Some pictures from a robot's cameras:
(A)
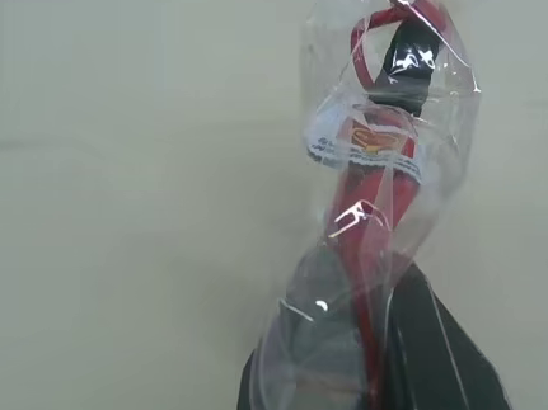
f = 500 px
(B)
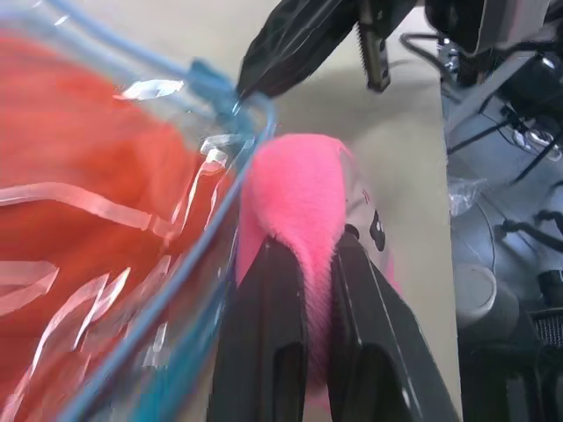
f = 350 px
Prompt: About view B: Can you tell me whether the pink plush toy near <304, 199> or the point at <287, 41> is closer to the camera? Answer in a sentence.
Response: Measured from the camera, the closer of the pink plush toy near <304, 199> and the point at <287, 41> is the pink plush toy near <304, 199>.

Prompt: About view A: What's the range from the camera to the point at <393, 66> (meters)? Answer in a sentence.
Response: The depth at the point at <393, 66> is 0.104 m.

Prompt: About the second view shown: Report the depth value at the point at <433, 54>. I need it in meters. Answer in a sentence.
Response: The distance from the camera to the point at <433, 54> is 0.333 m.

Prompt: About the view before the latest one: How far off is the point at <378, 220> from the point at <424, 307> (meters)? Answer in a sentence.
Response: The point at <424, 307> and the point at <378, 220> are 0.017 m apart.

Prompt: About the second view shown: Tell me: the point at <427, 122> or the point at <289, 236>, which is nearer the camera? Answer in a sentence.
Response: Out of the point at <427, 122> and the point at <289, 236>, closest to the camera is the point at <289, 236>.

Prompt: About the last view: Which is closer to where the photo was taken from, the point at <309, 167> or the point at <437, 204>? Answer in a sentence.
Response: Of the point at <437, 204> and the point at <309, 167>, the one nearer the lens is the point at <309, 167>.

